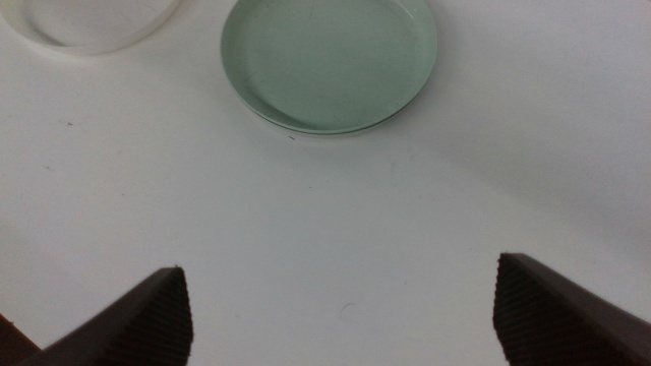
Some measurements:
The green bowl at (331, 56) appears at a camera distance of 413 mm.
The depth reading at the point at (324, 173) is 371 mm.
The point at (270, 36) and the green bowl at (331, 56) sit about 61 mm from each other.
